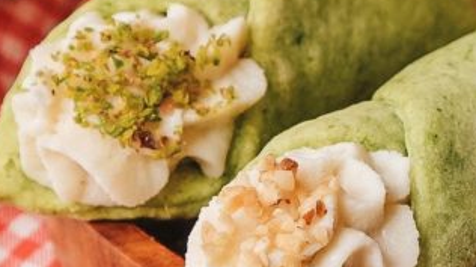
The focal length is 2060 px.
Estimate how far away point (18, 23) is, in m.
0.525
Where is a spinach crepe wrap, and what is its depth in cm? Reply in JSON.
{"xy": [255, 74], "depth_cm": 42.5}
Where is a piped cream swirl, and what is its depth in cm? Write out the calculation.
Pixel: (164, 138)
Edge pixels: (20, 153), (252, 62)
Size in pixels = √((252 - 20)² + (153 - 62)²) = 249 px
True size ≈ 5.0 cm
Depth = focal length · true size / size in pixels = 2060 · 5.0 / 249 = 41.4 cm
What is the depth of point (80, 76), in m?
0.412
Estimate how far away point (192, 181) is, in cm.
42.2
